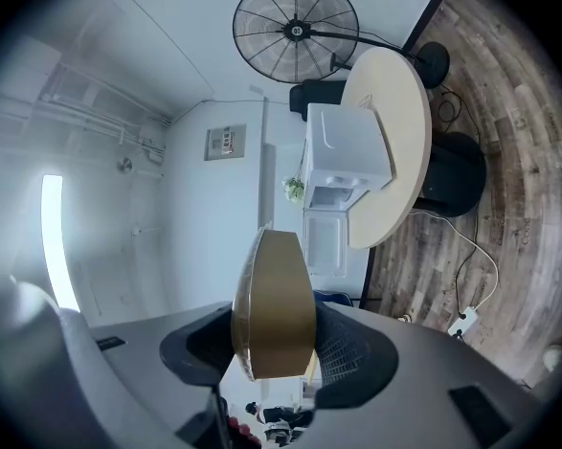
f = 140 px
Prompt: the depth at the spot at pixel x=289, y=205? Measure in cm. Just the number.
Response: 171.8

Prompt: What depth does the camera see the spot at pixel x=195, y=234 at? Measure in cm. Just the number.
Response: 171.5

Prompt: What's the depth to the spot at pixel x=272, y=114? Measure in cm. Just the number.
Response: 156.2

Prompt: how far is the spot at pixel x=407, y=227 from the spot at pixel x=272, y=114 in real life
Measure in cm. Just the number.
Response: 194.6

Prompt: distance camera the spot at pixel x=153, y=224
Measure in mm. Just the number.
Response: 1680

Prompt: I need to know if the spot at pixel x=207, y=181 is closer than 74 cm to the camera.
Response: Nope

